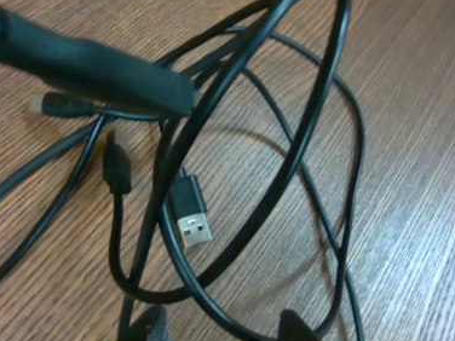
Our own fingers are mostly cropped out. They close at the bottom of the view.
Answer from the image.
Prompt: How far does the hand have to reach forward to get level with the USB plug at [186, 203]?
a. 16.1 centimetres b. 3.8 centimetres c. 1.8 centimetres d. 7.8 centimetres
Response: d

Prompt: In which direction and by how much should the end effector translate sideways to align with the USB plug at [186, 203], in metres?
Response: left 0.016 metres

